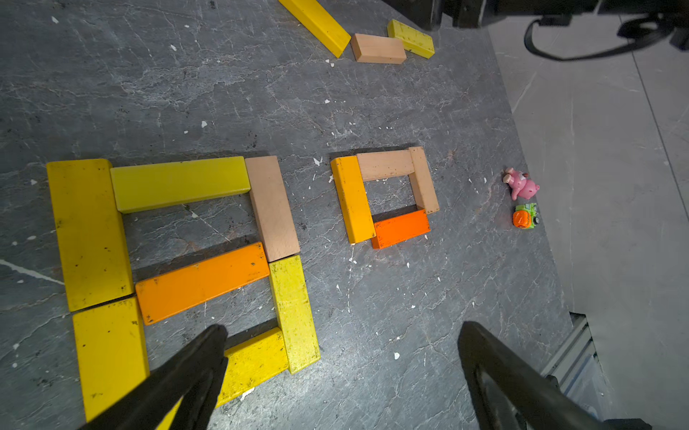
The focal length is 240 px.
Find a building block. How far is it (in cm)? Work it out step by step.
Pixel: (201, 283)
Edges: (196, 263), (208, 300)
Size in the image = sqrt((208 - 196)^2 + (300 - 263)^2) = 39 px
True size: about 2.8 cm
Depth = focal length * true size / size in the image = 240 * 2.8 / 39 = 17.2 cm
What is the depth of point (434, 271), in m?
0.328
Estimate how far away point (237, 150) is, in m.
0.226
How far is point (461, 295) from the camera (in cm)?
34.6
